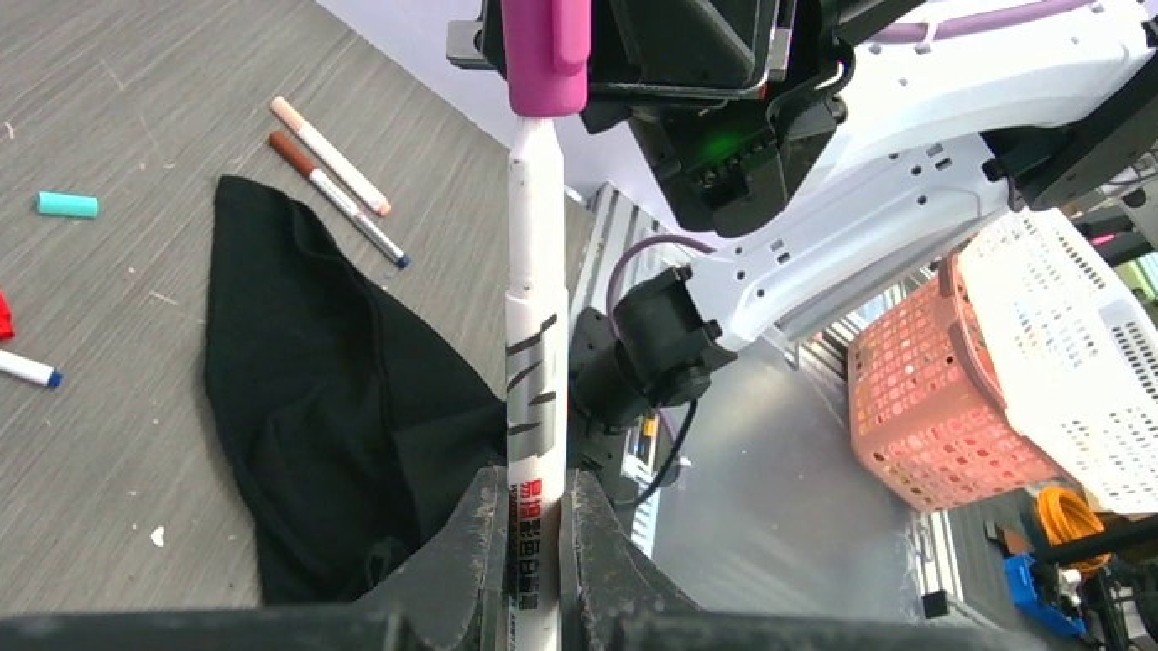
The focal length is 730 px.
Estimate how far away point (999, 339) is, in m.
0.76
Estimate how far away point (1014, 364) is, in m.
0.74
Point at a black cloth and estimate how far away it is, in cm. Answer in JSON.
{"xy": [358, 415], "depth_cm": 46.1}
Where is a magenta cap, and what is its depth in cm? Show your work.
Location: (556, 59)
Edges: (505, 57), (588, 57)
Apparent size = 588 - 505 = 83 px
True size: about 1.1 cm
Distance from the camera = focal length * true size / apparent size = 730 * 1.1 / 83 = 9.7 cm
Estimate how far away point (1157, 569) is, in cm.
320.9
